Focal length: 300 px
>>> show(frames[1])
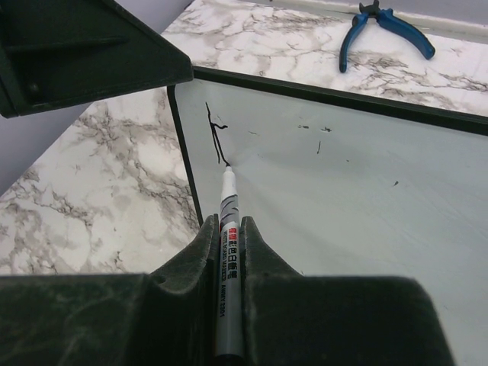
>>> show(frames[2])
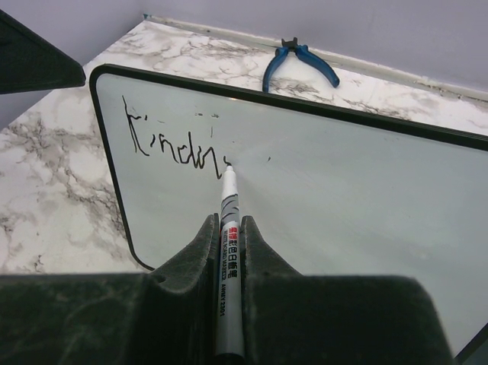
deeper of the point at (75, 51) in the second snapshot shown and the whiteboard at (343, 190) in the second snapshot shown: The point at (75, 51) in the second snapshot shown.
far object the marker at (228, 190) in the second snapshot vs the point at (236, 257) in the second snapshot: The marker at (228, 190) in the second snapshot.
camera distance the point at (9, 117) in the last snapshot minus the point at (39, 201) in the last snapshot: 12.0 centimeters.
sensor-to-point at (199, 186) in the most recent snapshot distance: 22.7 centimeters.
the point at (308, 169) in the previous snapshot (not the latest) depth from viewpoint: 17.0 centimeters.
